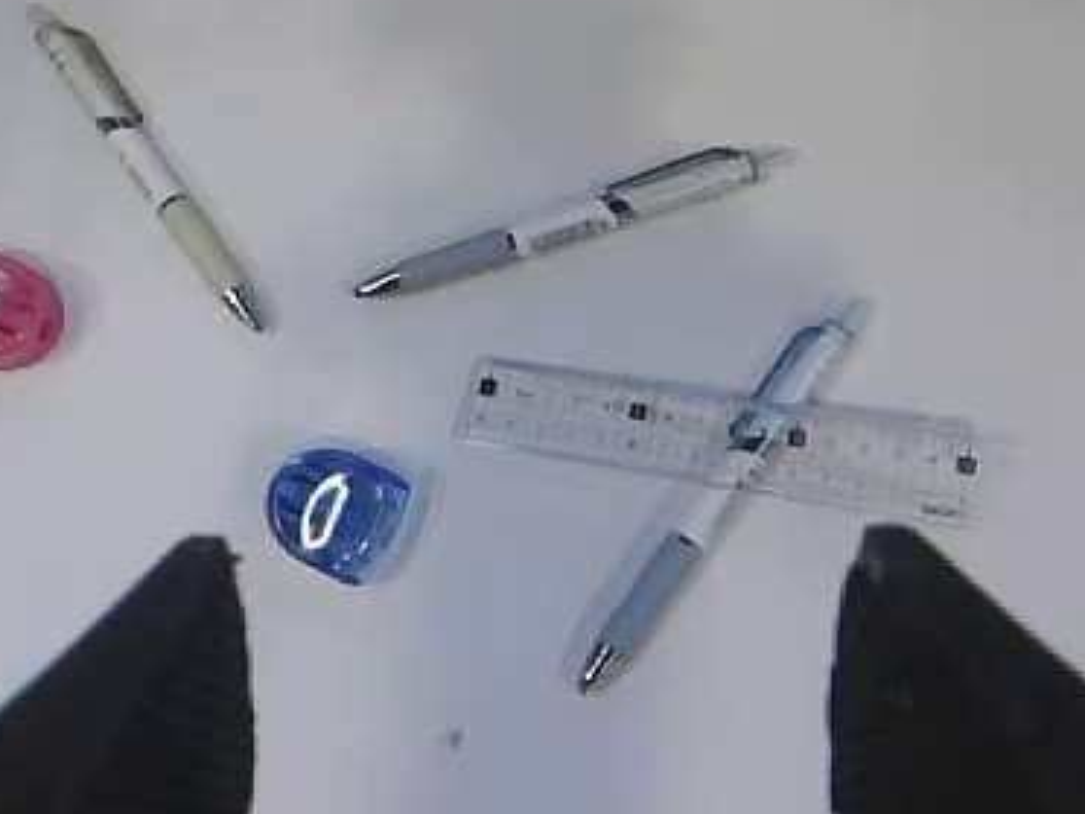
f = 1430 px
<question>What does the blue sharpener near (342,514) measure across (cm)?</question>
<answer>~4.7 cm</answer>
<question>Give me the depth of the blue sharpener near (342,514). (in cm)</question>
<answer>~43.5 cm</answer>
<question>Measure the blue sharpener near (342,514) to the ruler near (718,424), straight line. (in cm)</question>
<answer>~11.9 cm</answer>
